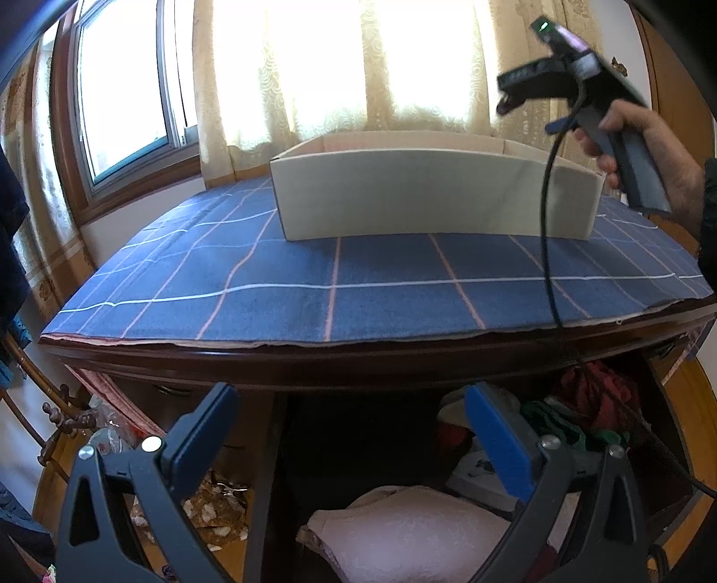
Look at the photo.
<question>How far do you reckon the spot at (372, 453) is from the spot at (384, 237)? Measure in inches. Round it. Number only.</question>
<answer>7</answer>
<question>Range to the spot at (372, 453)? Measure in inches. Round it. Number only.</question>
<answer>7</answer>
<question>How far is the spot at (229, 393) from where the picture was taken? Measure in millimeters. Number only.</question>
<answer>96</answer>
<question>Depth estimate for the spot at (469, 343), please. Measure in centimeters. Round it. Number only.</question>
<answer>15</answer>
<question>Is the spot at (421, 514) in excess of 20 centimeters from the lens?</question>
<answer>no</answer>
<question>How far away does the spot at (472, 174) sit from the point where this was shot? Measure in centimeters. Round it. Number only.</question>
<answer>21</answer>
